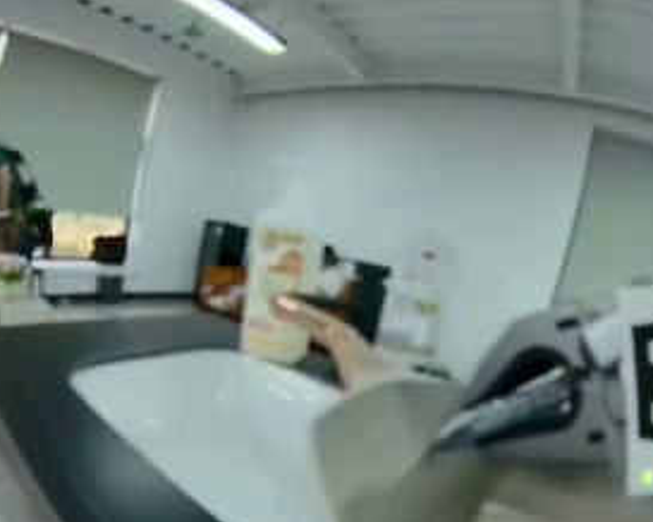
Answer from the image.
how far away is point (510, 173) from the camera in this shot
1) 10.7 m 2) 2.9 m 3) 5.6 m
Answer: 2) 2.9 m
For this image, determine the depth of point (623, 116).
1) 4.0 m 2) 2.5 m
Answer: 2) 2.5 m
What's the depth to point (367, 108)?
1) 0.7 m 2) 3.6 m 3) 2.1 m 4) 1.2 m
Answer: 2) 3.6 m
